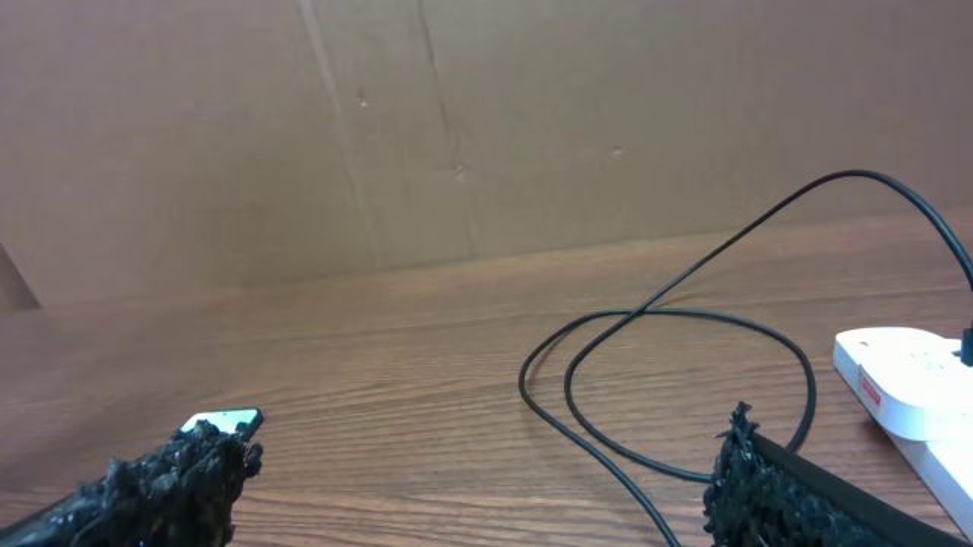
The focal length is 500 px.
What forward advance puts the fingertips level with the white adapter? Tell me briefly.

0.153 meters in the pointing direction.

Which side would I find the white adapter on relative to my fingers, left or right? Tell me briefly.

Easy: right.

